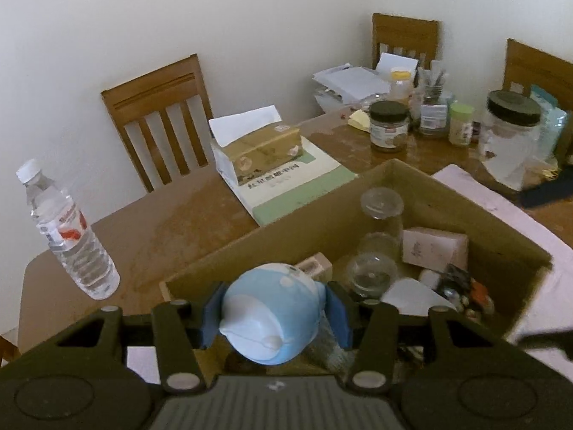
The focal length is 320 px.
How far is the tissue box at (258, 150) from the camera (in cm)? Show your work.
Real span ~ 7.4 cm
Edges: (253, 131), (264, 173)
Apparent span = sqrt((264 - 253)**2 + (173 - 131)**2) = 43 px
Depth = focal length * real span / apparent span = 320 * 7.4 / 43 = 55.1 cm
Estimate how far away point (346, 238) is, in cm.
37.3
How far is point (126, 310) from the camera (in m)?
0.39
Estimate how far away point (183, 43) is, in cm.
103.3
